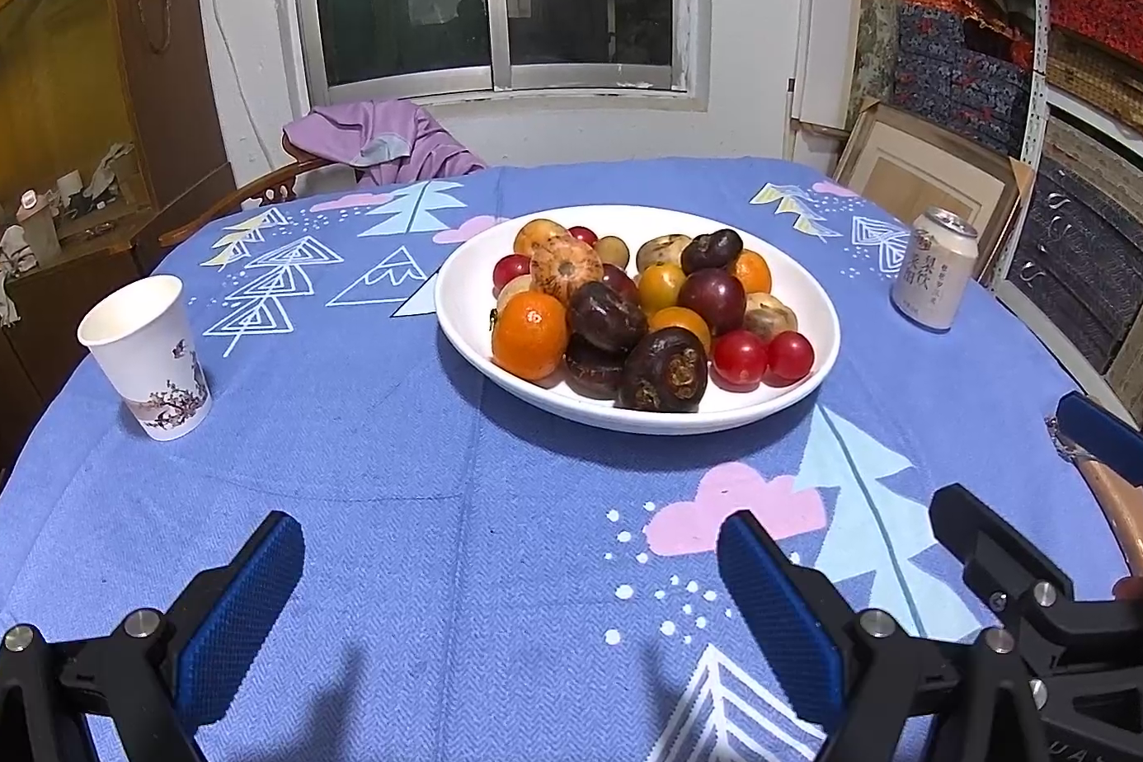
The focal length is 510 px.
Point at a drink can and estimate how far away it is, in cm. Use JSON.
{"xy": [927, 292], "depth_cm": 29.9}
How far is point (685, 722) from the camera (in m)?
0.142
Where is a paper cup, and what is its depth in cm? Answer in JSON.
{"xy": [138, 336], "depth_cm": 21.7}
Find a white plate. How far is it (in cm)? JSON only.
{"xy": [464, 295], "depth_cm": 32.2}
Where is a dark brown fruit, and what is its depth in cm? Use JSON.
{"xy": [610, 322], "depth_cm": 23.6}
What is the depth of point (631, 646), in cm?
16.9
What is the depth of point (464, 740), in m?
0.143
